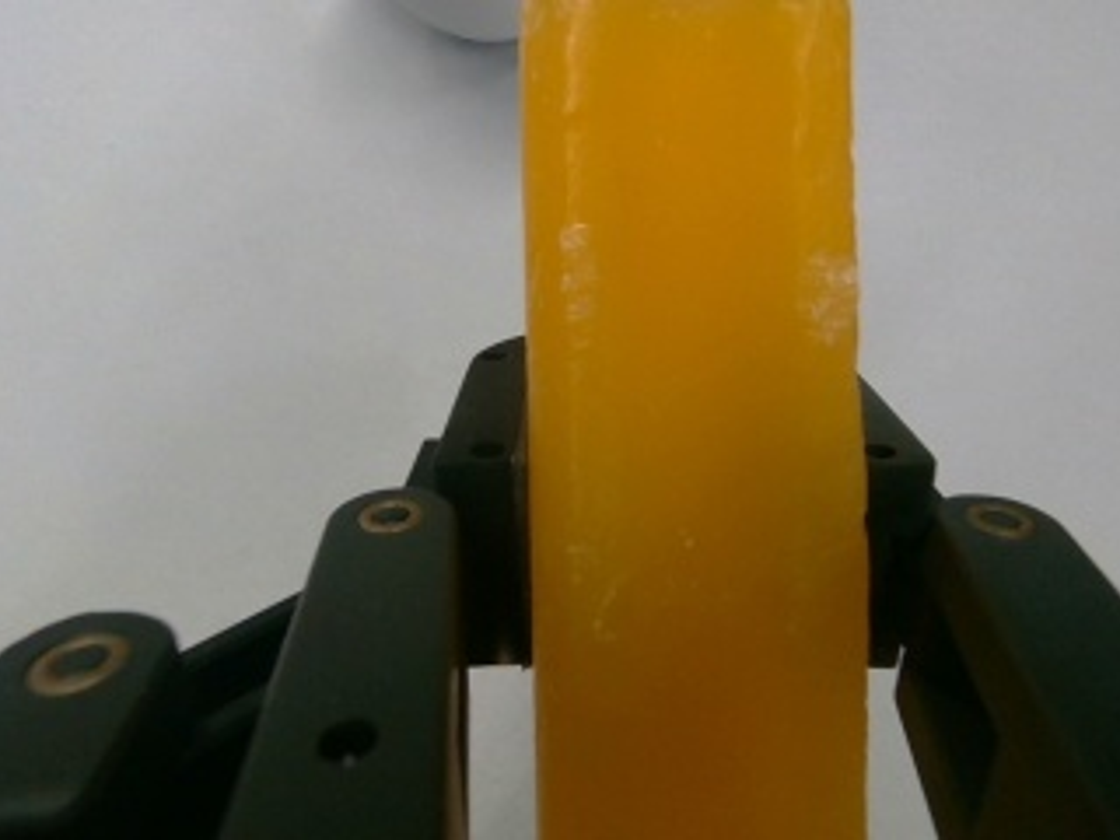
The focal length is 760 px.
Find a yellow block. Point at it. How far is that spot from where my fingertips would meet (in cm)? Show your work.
Where the fingertips would meet: at (635, 387), depth ≈ 10.8 cm
Yellow block: at (698, 446), depth ≈ 7.4 cm
Ahead = object depth - fingertip depth = 7.4 - 10.8 = -3.4 cm
Right of the fingertips ≈ 0.5 cm
Down from the fingertips ≈ 0.7 cm
Straight-line distance = sqrt(ahead^2 + right^2 + down^2) = sqrt((-3.4)^2 + 0.5^2 + 0.7^2) = 3.5 cm
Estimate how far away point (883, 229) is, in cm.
22.4
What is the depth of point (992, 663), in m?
0.06
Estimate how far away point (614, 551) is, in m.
0.07
